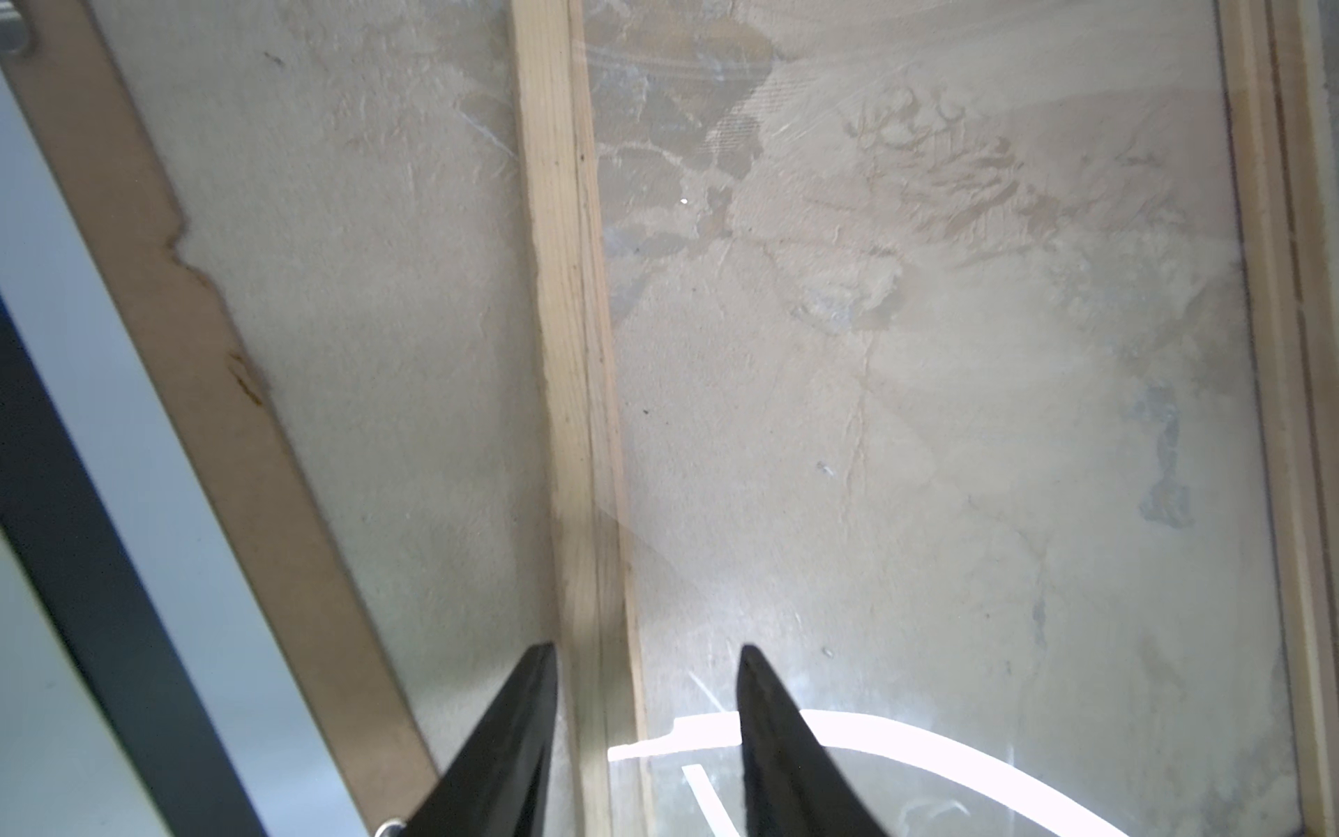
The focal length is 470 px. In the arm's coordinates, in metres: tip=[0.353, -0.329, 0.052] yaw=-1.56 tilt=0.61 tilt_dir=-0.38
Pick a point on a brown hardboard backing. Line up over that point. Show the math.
Brown hardboard backing: pixel (217, 347)
Going straight down, the gripper lands at: (611, 627)
Offset right in the picture: about -0.090 m
Offset up in the picture: about 0.064 m
Picture right, in the arm's axes = (cos(yaw), sin(yaw)) = (cos(-1.56), sin(-1.56)) = (0.011, -1.000)
Picture up, in the arm's axes = (-sin(yaw), cos(yaw)) = (1.000, 0.011)
Move = offset right * picture right + offset up * picture up = -0.090 * (0.011, -1.000) + 0.064 * (1.000, 0.011) = (0.063, 0.091) m
Target = tip + move = (0.353, -0.329) + (0.063, 0.091) = (0.416, -0.238) m
Distance to move = sqrt(0.063^2 + 0.091^2) = 0.111 m
Lined up before the move (within 0.02 m)? 0.111 >= 0.02, so no
